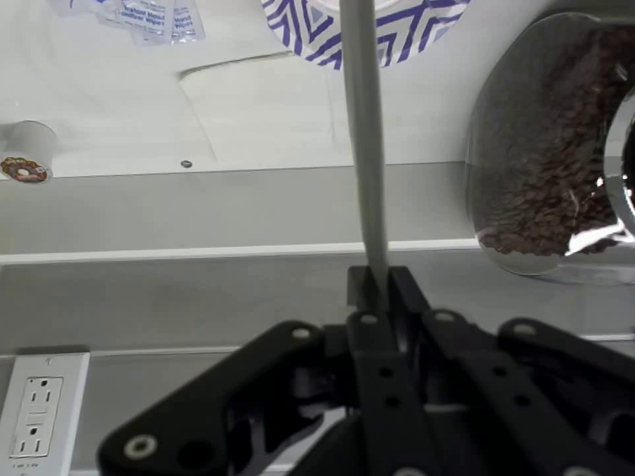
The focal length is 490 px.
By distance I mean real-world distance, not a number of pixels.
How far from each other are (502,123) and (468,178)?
7.4 centimetres

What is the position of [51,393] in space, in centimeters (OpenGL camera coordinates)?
(-25.7, -15.1, -45.6)

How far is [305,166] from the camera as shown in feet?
1.78

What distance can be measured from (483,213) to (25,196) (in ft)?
1.59

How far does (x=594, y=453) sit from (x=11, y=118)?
527mm

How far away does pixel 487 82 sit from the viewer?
0.45m

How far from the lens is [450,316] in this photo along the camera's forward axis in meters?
0.13

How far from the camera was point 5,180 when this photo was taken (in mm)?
538

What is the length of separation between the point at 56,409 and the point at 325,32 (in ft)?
1.37

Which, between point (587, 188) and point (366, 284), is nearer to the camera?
point (366, 284)

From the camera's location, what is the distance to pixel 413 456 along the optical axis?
74mm

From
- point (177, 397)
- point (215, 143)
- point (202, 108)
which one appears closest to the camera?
point (177, 397)

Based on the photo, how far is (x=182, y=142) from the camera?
0.50 metres

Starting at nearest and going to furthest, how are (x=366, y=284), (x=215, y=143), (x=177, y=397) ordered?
(x=177, y=397)
(x=366, y=284)
(x=215, y=143)

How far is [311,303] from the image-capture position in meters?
0.51

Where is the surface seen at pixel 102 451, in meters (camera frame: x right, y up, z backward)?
(-0.036, -0.036, -0.080)

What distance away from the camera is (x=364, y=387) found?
0.305 ft

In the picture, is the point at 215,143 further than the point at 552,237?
Yes

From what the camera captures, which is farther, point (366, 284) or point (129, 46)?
point (129, 46)

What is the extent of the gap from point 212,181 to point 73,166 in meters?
0.15

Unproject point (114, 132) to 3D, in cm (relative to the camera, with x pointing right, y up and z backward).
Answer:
(-20.5, 10.6, -47.9)

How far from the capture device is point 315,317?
1.638 feet

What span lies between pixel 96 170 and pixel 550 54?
1.488 ft
